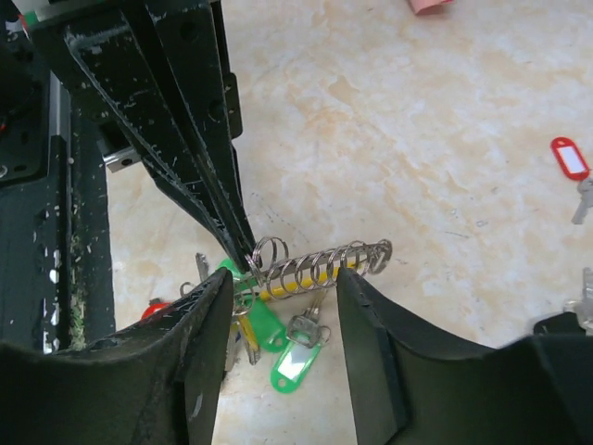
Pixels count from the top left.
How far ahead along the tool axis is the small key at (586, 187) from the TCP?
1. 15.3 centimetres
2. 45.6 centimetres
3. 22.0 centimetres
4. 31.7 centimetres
1
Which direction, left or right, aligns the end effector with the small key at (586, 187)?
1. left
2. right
2
